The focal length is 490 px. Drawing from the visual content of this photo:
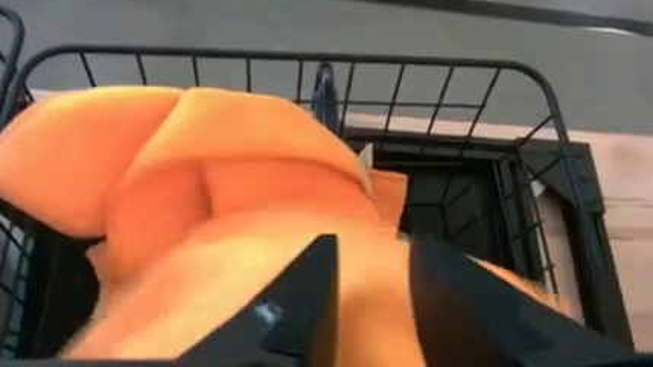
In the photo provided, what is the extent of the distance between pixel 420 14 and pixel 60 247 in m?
1.516

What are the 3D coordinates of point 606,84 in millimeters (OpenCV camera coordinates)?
(903, -319, 1565)

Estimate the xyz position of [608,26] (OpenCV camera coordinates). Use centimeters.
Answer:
(97.8, -54.4, 168.0)

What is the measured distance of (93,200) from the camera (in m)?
0.237

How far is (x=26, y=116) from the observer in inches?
8.89

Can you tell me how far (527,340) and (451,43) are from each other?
164.1cm

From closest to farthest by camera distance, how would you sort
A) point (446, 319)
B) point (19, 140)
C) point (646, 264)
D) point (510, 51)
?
point (446, 319), point (19, 140), point (646, 264), point (510, 51)

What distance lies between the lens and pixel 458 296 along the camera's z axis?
0.253ft

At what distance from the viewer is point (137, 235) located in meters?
0.247

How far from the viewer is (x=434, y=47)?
1572 millimetres

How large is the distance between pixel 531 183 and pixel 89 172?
0.299 metres

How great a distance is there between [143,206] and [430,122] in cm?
22.8

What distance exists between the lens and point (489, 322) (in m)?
0.068

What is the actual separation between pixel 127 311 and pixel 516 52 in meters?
1.617

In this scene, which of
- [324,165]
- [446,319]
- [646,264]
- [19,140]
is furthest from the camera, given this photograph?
[646,264]

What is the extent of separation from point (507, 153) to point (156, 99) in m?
0.261

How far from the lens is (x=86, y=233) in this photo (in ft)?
0.803

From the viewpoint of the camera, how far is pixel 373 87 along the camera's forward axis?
4.638 ft

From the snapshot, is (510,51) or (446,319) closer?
(446,319)

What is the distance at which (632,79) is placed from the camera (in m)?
1.584

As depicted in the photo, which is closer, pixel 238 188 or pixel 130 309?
pixel 130 309

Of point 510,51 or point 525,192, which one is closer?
point 525,192

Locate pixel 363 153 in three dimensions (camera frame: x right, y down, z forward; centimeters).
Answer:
(2.6, -2.1, 34.7)
